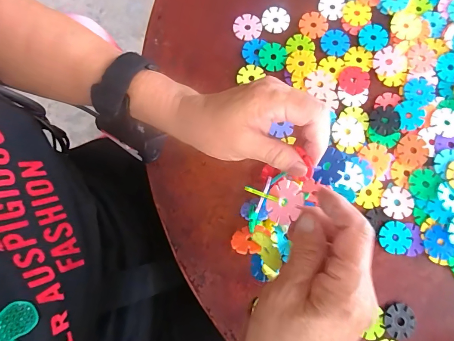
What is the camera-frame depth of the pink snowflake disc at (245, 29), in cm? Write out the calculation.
Edge pixels: (232, 27), (262, 27)
Actual span across the line of sight ≈ 3.4 cm
Span in pixels = 262 − 232 = 30 px
Focal length ≈ 320 px
Distance = focal length × actual span / span in pixels = 320 × 3.4 / 30 = 36.3 cm
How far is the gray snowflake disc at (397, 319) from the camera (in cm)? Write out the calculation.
Edge pixels: (399, 302), (399, 340)
Actual span across the line of sight ≈ 3.6 cm
Span in pixels = 340 − 302 = 38 px
Distance = focal length × actual span / span in pixels = 320 × 3.6 / 38 = 30.3 cm
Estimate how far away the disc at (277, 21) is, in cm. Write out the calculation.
Edge pixels: (261, 19), (290, 19)
Actual span across the line of sight ≈ 3.4 cm
Span in pixels = 290 − 261 = 29 px
Distance = focal length × actual span / span in pixels = 320 × 3.4 / 29 = 37.5 cm
